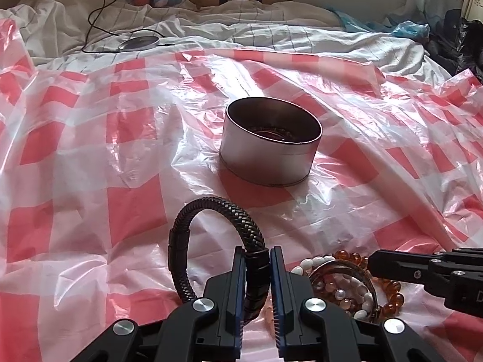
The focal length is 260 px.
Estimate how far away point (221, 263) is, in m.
0.180
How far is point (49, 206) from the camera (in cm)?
18.1
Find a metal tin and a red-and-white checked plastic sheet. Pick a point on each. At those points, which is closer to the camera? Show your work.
Metal tin: pixel (264, 127), depth ~ 29.2 cm
Red-and-white checked plastic sheet: pixel (55, 182), depth ~ 19.3 cm
Comparison: 19.3 < 29.2
Answer: red-and-white checked plastic sheet
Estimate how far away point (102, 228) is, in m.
0.187
